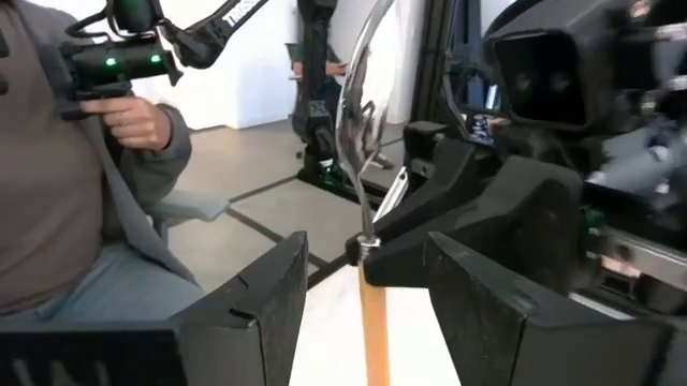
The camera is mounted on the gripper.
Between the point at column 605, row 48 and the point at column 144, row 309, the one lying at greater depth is the point at column 144, row 309.
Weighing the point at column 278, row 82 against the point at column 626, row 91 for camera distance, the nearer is the point at column 626, row 91.
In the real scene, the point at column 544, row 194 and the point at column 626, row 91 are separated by 6.3 cm, point to point.
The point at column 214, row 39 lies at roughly 52.3 cm from the camera.
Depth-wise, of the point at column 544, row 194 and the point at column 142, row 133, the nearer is the point at column 544, row 194.
